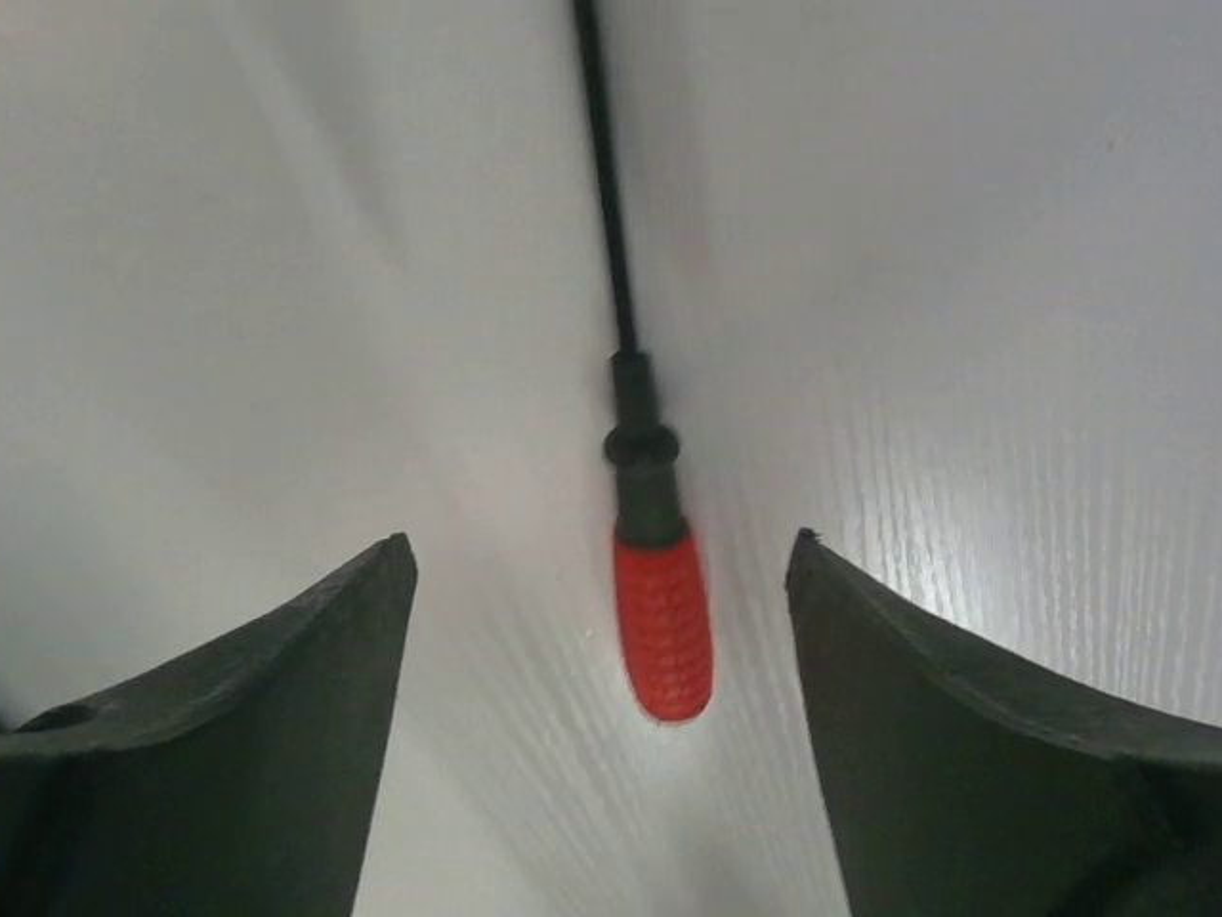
the red handle z-depth	19.7 cm
straight-line distance the thin dark shaft @ 598,142 to the red handle @ 665,635	11.1 cm
measured depth of the thin dark shaft	14.7 cm
true width of the red handle	2.1 cm
